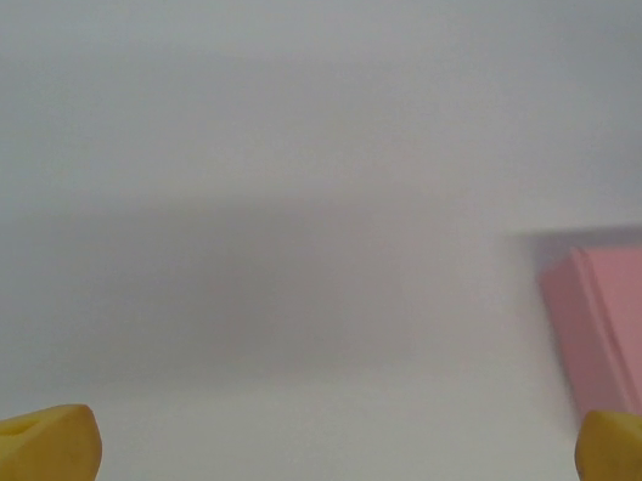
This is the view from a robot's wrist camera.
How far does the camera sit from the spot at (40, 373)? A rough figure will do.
~23 cm
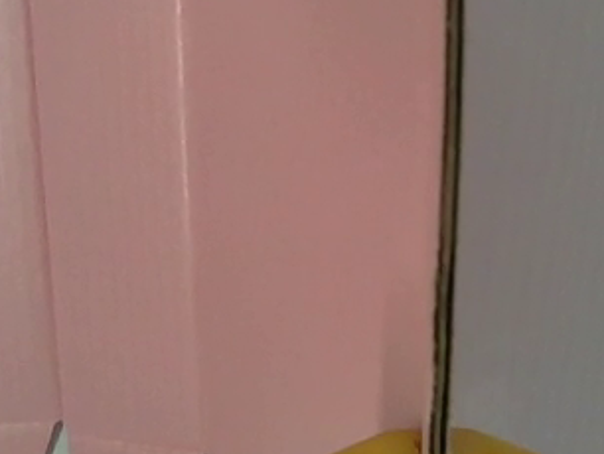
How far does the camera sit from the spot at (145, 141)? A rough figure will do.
~19 cm
